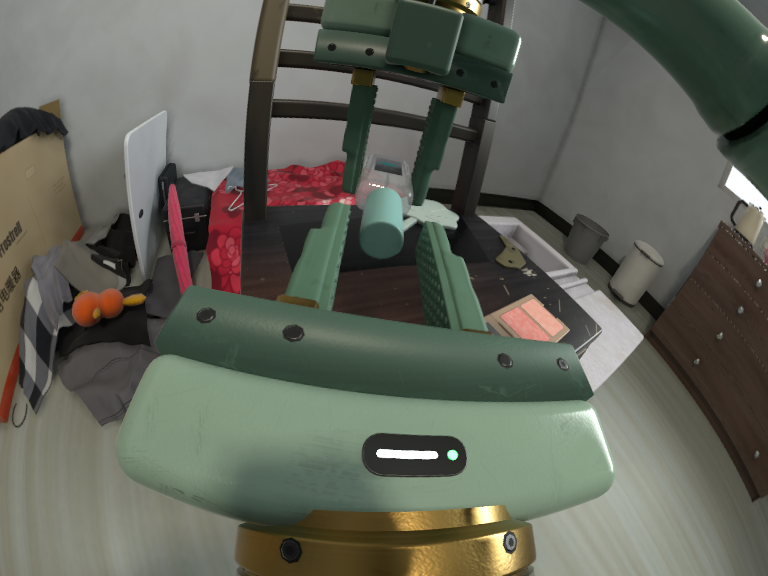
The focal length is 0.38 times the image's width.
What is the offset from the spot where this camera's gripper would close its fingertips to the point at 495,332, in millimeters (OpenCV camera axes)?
(113, 76, 132)

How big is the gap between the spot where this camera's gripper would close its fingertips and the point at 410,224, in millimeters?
287

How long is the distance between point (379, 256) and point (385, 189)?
0.143 feet

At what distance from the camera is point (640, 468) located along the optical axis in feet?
1.941

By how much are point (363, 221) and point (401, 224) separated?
0.061 ft

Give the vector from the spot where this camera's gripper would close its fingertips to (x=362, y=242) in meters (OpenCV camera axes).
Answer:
(-0.010, 0.009, -0.011)

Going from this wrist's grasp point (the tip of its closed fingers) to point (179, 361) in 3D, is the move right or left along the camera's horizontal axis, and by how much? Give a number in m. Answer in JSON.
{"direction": "left", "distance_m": 0.040}

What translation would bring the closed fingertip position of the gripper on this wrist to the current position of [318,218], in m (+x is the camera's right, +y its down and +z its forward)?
(-0.092, -0.067, 0.249)

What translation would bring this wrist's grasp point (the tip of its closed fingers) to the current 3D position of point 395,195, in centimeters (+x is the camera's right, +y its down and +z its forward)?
(0.6, -2.1, 0.9)

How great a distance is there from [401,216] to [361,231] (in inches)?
1.02

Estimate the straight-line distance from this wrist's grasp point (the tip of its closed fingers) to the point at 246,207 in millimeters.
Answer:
279

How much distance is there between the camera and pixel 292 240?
0.344 m

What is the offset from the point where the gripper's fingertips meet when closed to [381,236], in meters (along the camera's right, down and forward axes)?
(-0.001, 0.007, -0.014)

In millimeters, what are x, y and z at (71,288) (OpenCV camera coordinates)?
(-1042, 2, 577)

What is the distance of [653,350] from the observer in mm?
1120

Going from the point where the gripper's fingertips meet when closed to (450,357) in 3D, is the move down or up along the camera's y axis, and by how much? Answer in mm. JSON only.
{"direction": "down", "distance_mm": 47}

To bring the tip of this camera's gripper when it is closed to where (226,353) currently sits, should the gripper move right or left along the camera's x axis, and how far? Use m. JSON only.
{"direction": "left", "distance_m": 0.031}

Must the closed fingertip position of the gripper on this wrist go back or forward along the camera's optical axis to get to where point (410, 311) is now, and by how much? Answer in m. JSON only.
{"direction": "forward", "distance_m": 0.142}

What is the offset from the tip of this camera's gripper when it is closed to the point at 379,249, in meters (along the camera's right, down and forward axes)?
(-0.002, 0.012, -0.009)

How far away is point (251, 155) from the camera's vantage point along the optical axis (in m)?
0.318
